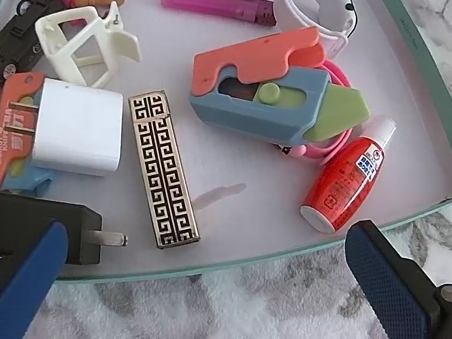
Input: Need to know how long the patterned lighter is before moving on. (Unit: millimeters) Return JSON.
Output: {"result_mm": 79}
Input: For the patterned lighter, is its width over 40 millimeters? Return JSON.
Output: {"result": false}
Input: Range to the white charger at pixel (x=77, y=135)? (Unit: millimeters) Return JSON.
Output: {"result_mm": 147}
